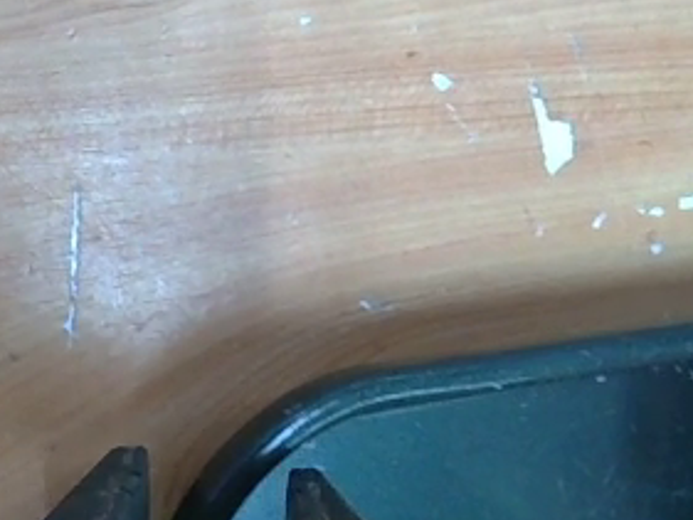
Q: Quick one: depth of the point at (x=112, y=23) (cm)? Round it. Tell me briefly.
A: That's 14cm.
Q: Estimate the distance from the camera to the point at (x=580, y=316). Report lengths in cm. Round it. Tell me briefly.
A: I'd estimate 20cm.
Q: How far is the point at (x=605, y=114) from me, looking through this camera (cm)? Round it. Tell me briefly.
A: Roughly 19cm.
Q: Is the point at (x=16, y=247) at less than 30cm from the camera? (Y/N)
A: Y
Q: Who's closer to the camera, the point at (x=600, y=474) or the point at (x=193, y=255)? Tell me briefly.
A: That's the point at (x=193, y=255).
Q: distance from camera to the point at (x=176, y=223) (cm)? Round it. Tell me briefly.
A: It's roughly 15cm from the lens.
